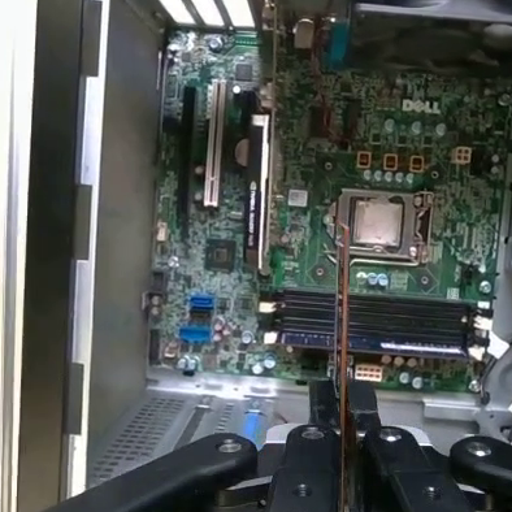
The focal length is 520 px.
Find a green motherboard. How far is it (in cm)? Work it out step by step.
Pixel: (399, 152)
Edge pixels: (157, 197), (498, 226)
Apparent size = √((498 − 157)² + (226 − 197)²) = 342 px
Actual size ≈ 24.3 cm
Depth = focal length × actual size ÷ apparent size = 520 × 24.3 ÷ 342 = 36.9 cm
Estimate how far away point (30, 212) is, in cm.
21.3
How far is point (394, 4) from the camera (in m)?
0.22
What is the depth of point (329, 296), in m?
0.36
